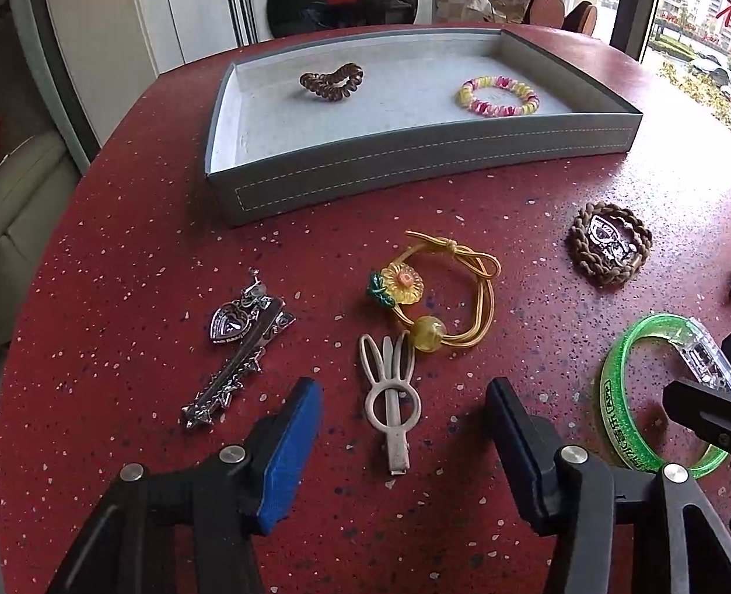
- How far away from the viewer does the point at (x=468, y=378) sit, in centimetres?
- 12.8 cm
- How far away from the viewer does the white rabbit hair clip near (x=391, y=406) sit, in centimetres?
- 12.1 cm
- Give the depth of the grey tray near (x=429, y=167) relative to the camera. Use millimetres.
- 186 mm
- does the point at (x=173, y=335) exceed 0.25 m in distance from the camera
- nope
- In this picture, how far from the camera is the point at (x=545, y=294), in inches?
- 5.7 in
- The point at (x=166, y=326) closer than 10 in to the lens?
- yep
